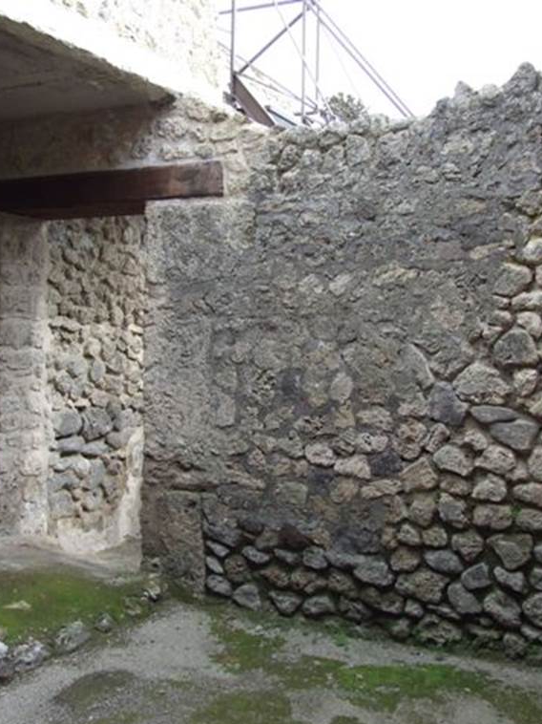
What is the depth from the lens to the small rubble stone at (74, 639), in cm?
402.3
